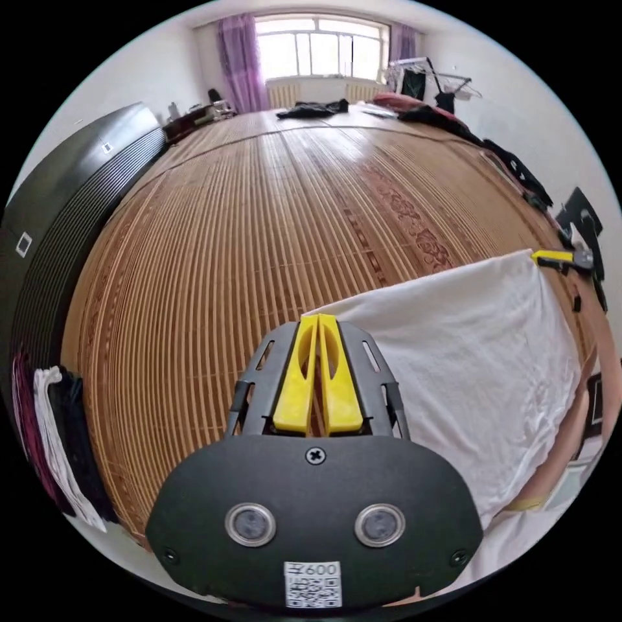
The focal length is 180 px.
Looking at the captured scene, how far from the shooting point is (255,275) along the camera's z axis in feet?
0.826

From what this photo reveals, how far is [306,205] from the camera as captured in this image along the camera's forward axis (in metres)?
0.307

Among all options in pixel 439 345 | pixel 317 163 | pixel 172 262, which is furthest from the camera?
pixel 317 163

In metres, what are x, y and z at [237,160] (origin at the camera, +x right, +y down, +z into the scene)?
(-0.234, -0.480, 0.411)

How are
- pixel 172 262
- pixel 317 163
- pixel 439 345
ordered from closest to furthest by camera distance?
1. pixel 439 345
2. pixel 172 262
3. pixel 317 163

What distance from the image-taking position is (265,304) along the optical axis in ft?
0.769

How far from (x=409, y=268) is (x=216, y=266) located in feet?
0.970

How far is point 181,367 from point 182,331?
0.166ft

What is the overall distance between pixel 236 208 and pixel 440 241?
0.396 m

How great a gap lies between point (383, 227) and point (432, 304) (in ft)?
0.514

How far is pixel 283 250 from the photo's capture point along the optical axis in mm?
267

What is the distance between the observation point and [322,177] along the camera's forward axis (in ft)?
1.129

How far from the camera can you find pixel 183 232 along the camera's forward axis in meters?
0.296

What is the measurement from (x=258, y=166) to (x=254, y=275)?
0.373 m

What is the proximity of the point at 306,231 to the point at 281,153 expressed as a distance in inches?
14.56

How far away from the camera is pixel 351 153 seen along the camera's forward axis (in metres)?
0.396

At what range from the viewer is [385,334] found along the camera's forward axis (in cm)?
20.5

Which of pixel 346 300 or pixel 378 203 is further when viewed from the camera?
pixel 378 203

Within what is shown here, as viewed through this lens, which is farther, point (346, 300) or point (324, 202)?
point (324, 202)

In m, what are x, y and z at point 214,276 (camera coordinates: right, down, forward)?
(-0.152, -0.062, 0.253)

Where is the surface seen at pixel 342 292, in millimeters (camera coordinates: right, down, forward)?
(36, -33, 237)

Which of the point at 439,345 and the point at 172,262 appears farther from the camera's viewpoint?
the point at 172,262

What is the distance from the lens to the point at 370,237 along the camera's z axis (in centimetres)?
27.3
